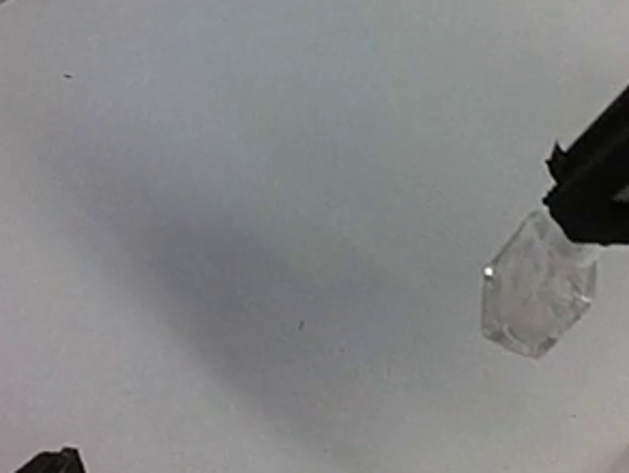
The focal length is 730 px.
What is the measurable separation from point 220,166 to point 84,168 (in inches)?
3.20

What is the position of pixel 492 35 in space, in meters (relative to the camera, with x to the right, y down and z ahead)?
(0.141, -0.159, 0.553)

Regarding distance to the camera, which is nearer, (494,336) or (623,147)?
(623,147)

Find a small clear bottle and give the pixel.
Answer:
[539,287]

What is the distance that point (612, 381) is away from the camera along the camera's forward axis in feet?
1.260

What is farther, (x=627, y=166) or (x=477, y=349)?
(x=477, y=349)

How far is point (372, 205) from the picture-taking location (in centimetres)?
43.5

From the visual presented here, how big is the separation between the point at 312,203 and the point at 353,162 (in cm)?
4.3

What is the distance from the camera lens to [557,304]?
21.3 cm

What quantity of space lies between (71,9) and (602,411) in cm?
44.0

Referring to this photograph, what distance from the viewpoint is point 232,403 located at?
0.351 metres

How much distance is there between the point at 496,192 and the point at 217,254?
18.2 centimetres

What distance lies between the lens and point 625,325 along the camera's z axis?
409 mm

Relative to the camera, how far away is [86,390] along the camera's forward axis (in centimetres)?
34.2

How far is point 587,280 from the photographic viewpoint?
21.0 centimetres

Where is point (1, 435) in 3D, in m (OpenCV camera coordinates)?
(-0.149, 0.097, 0.321)

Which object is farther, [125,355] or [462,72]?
[462,72]

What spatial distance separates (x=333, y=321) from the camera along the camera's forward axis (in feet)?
1.264
